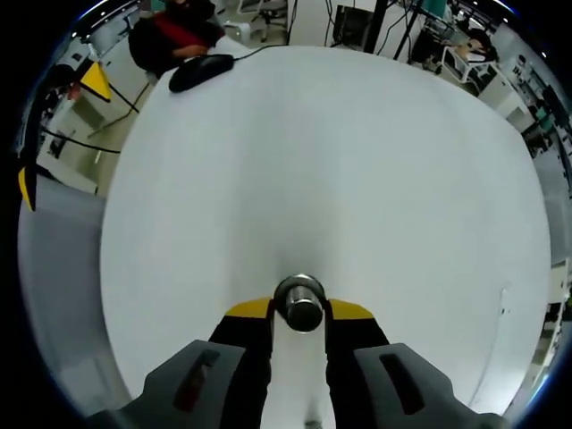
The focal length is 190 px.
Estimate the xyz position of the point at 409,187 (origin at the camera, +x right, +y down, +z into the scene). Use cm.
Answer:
(11.9, -3.2, 16.6)

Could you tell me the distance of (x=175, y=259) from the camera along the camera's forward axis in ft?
0.485

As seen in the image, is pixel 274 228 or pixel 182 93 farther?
pixel 182 93

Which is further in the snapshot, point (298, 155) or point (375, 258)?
point (298, 155)

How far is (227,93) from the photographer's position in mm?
199

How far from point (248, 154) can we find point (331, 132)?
8.7 cm

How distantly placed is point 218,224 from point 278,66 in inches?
9.51

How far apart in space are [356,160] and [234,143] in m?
0.123

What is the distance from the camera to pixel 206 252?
15.0 cm

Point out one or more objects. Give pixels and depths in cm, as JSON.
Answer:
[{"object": "large bolt", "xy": [299, 305], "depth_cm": 8.2}]

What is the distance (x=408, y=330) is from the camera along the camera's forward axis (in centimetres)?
13.0

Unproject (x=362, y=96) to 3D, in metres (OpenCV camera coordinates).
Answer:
(0.090, -0.158, 0.197)

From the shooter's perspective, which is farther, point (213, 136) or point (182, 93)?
point (182, 93)

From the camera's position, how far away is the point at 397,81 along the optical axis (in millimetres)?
214

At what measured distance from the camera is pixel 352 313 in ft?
0.274

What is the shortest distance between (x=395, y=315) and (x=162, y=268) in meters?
0.219

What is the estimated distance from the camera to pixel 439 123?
0.194 metres

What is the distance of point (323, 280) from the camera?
145 mm
